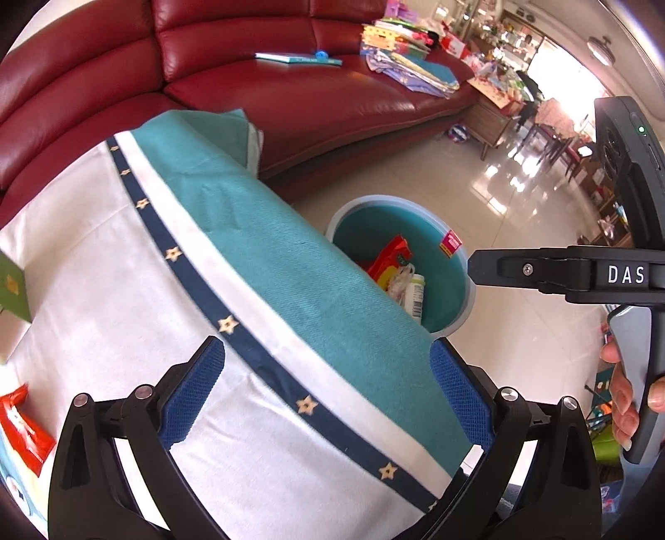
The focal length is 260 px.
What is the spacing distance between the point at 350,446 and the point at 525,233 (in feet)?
5.45

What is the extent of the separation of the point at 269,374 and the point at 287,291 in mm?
72

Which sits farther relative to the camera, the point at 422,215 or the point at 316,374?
the point at 422,215

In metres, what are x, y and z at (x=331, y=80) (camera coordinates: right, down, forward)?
(0.022, -0.600, 0.645)

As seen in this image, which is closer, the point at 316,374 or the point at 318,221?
the point at 316,374

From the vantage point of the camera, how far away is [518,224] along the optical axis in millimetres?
1234

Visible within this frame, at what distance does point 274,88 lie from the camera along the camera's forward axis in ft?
1.82

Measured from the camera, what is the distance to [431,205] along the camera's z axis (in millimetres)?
1081

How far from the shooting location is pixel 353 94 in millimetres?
641

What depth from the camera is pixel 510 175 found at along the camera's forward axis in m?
1.59

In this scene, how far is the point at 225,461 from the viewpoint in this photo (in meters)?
0.14

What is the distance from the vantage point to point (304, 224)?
0.26 meters

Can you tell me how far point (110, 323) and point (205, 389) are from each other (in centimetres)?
16.8

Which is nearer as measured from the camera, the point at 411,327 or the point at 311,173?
the point at 411,327

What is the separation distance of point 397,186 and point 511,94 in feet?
3.96

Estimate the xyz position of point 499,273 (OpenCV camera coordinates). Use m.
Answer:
(0.086, 0.001, 0.104)

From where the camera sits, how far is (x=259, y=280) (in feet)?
0.72
